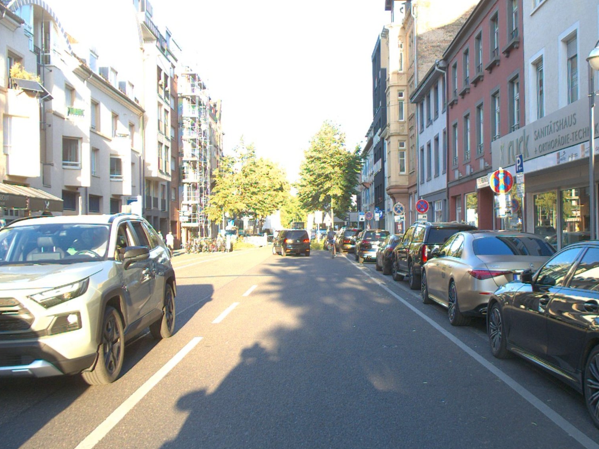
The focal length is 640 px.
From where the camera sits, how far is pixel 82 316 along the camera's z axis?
18.6 feet

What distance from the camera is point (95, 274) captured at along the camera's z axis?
6283 millimetres

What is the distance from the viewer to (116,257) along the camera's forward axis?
699 cm

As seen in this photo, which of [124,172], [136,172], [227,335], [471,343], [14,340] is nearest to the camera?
[14,340]

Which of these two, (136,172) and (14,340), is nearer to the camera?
(14,340)

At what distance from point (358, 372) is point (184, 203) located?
57317mm

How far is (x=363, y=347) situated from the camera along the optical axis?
8248 millimetres

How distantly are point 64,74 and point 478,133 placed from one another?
21.8m

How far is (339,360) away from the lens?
7.38 metres

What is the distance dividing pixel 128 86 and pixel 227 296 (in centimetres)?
3553

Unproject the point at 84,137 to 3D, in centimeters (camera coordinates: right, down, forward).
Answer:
(-1161, -451, 3531)

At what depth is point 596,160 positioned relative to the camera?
1392 cm

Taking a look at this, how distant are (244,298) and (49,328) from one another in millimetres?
8813

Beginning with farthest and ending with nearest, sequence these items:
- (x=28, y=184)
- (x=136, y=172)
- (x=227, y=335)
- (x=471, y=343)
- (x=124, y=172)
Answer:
(x=136, y=172), (x=124, y=172), (x=28, y=184), (x=227, y=335), (x=471, y=343)

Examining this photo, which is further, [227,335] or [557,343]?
[227,335]

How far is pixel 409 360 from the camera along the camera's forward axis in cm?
738

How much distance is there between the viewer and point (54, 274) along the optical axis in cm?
597

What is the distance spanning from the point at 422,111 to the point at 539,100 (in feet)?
69.4

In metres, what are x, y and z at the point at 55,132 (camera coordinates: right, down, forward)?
(-12.41, -4.46, 33.30)

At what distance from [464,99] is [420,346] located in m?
22.6

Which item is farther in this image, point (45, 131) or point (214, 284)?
point (45, 131)

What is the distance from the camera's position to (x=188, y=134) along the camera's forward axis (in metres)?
64.2

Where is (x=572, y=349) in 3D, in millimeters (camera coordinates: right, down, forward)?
(2402, 1047, 5552)
